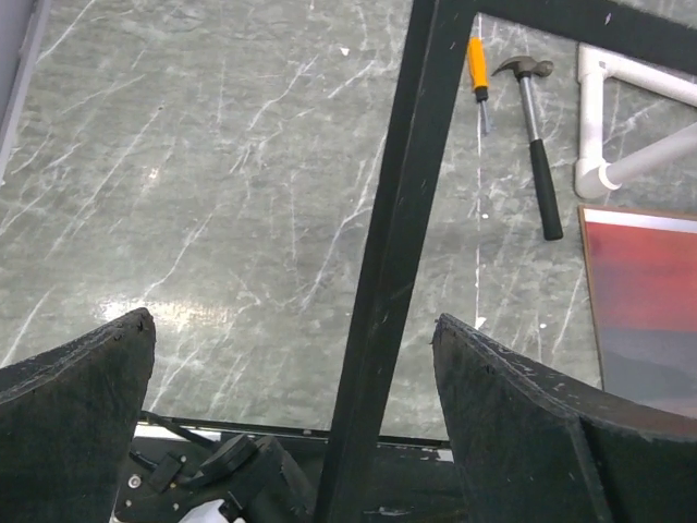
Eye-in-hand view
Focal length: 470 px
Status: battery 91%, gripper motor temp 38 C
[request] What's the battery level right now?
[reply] The battery is at 91%.
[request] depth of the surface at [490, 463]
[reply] 10.3 cm
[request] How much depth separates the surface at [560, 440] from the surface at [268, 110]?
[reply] 44.6 cm
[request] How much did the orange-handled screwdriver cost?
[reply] I can't tell its price from a photo.
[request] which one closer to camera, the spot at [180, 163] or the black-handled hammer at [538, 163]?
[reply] the spot at [180, 163]
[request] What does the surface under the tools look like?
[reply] It's a grey, marble-patterned surface with white veins and a bit of shine.
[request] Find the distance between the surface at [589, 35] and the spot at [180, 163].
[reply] 38.2 cm
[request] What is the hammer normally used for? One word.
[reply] Hammering
